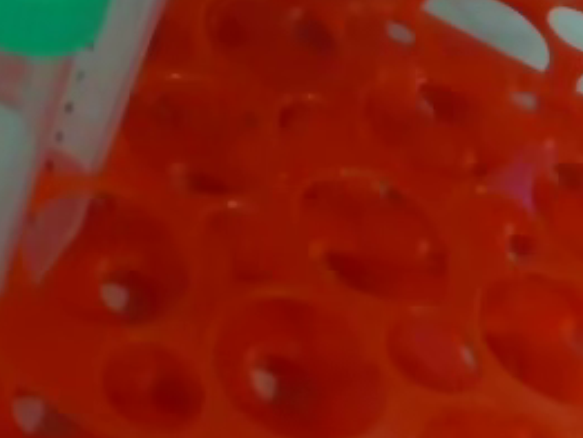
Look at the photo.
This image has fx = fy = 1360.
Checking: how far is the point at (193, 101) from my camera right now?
24.6 cm
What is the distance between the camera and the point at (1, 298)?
19.2 cm
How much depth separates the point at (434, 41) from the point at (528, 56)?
9.2 cm
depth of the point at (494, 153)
26.8 cm
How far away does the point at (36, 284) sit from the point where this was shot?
19.7 cm
